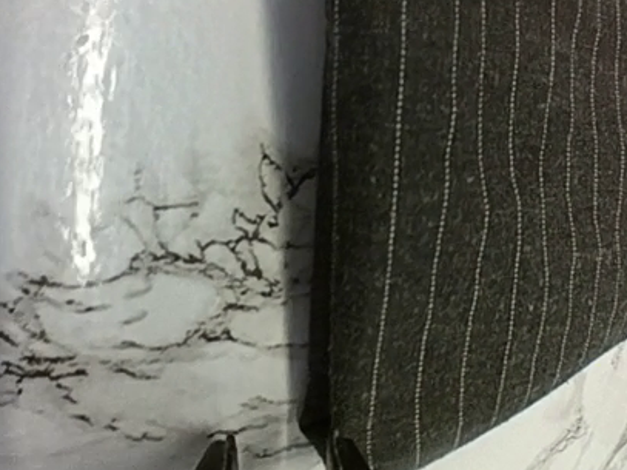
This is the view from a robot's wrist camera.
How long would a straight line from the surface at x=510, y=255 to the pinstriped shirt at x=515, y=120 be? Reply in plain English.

The distance of the surface at x=510, y=255 from the pinstriped shirt at x=515, y=120 is about 3.0cm.

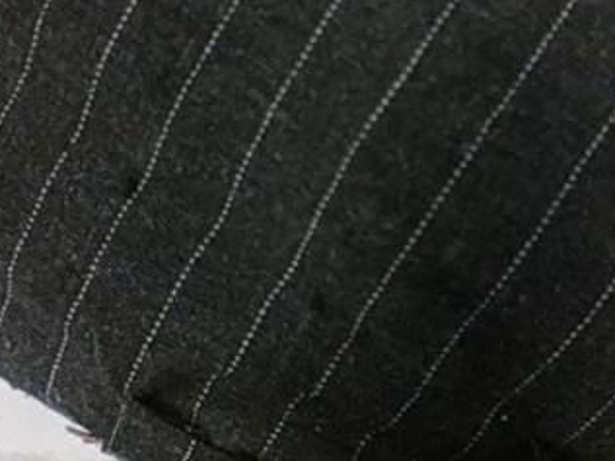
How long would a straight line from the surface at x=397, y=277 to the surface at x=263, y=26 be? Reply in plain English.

The distance of the surface at x=397, y=277 from the surface at x=263, y=26 is about 4.2cm.

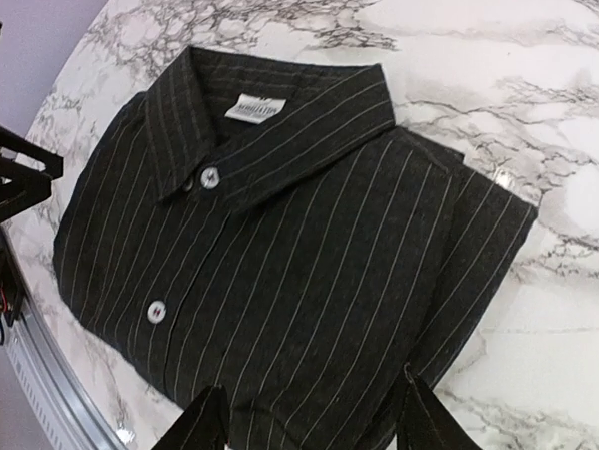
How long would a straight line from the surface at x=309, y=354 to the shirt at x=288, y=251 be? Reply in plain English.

The distance of the surface at x=309, y=354 from the shirt at x=288, y=251 is about 5.0cm.

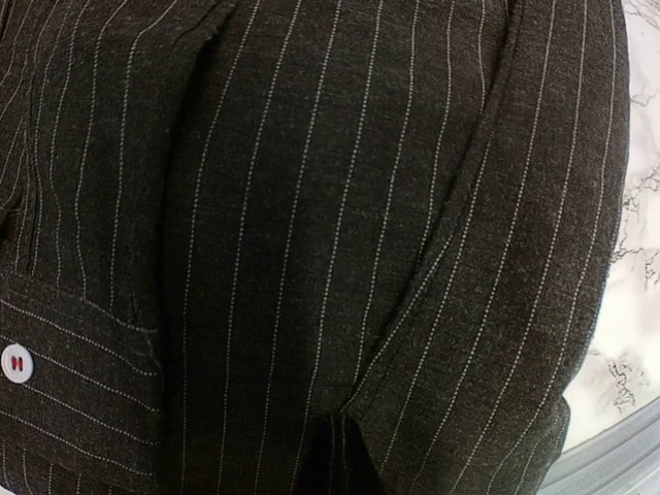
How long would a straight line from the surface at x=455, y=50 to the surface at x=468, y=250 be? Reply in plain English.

The distance of the surface at x=455, y=50 from the surface at x=468, y=250 is about 6.4cm.

